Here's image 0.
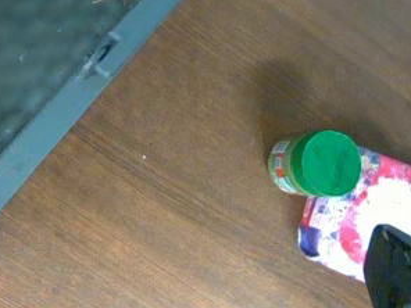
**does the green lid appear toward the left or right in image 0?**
right

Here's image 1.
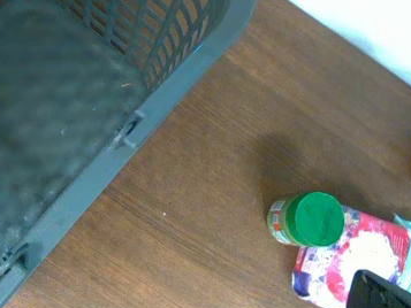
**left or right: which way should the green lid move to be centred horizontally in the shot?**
left

